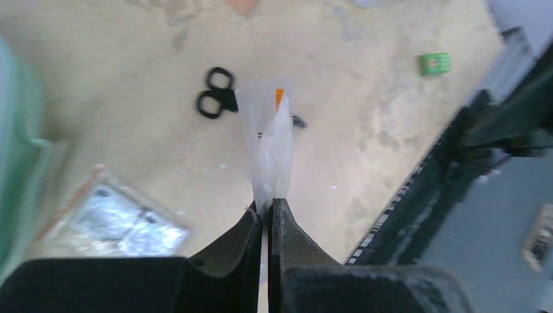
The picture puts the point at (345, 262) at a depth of 0.440 meters.
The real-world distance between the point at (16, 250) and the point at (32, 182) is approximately 0.053 meters.
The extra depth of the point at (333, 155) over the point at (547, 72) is 0.231 meters.
